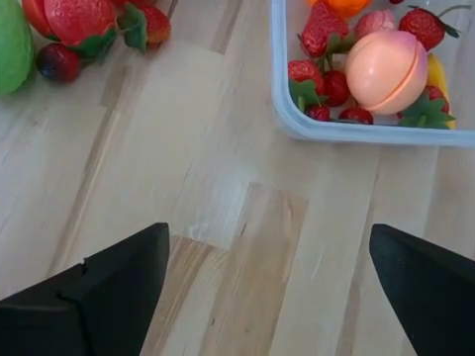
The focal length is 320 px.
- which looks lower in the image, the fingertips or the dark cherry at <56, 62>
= The fingertips
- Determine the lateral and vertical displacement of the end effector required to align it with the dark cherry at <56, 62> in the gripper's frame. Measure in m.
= 0.120 to the left / 0.057 up
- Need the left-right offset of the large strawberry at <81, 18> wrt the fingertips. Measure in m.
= 0.102 to the left
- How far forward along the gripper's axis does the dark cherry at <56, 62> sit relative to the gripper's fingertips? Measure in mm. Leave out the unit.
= 104
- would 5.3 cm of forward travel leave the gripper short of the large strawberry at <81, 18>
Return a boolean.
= True
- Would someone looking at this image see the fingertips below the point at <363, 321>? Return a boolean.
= False
